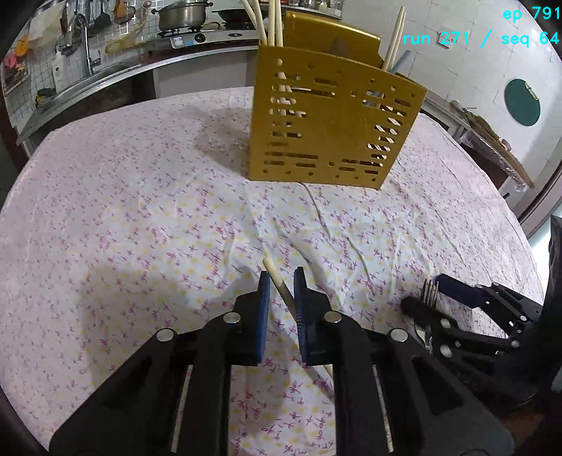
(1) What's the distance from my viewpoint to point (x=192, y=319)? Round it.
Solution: 13cm.
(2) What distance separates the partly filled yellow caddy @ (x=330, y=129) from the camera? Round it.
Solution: 17cm.
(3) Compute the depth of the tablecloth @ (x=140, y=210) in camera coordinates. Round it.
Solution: 17cm.
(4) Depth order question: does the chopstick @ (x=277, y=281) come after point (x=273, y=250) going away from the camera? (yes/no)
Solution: No.
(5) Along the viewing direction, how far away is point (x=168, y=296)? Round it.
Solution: 13cm.
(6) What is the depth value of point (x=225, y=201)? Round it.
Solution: 19cm.
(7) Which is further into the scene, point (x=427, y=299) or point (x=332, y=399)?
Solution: Point (x=427, y=299).
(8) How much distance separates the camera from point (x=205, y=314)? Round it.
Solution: 13cm.
